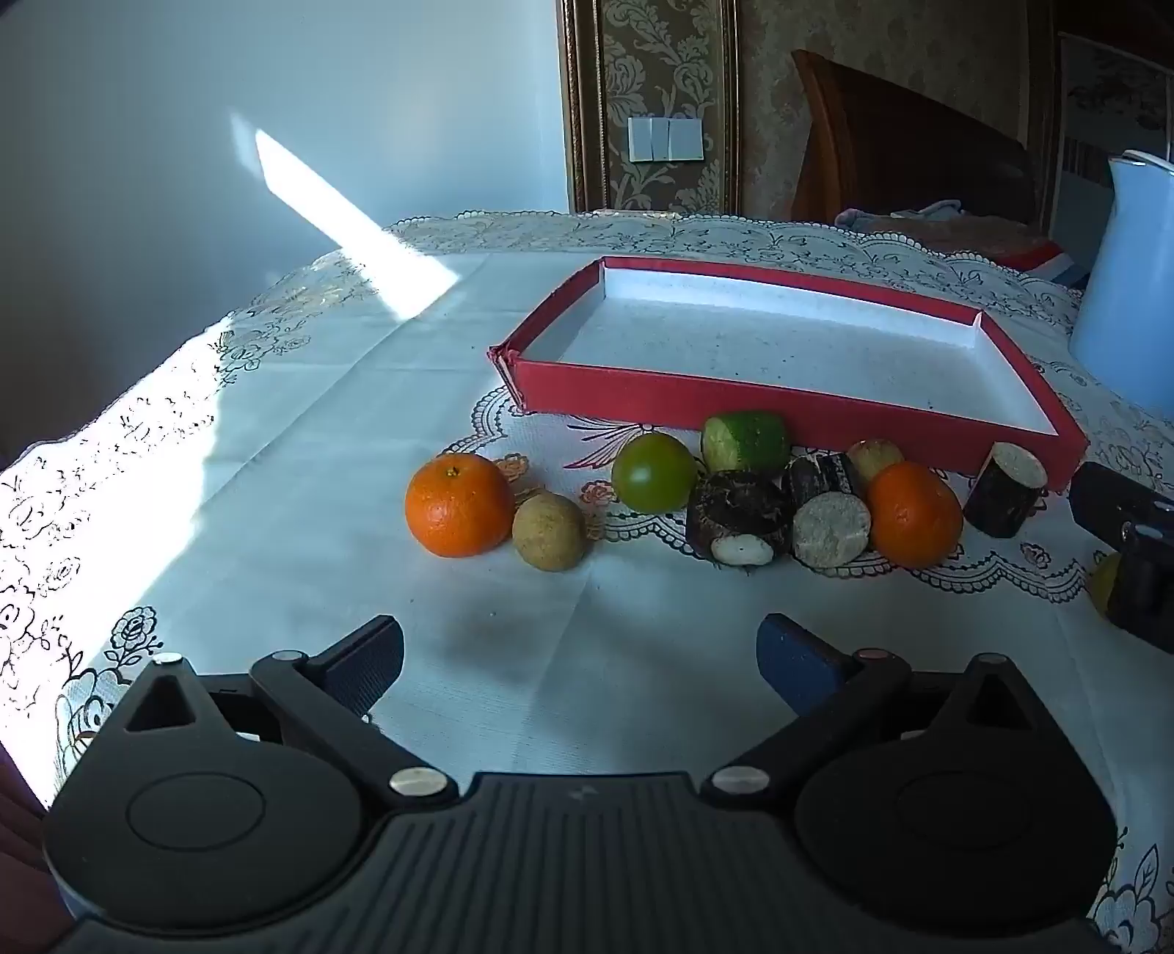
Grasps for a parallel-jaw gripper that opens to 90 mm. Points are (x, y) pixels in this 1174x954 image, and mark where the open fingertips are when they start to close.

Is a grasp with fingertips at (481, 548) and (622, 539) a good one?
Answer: No

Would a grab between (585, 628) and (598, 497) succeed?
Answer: No

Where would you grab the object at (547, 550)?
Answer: [[509, 580], [593, 517]]

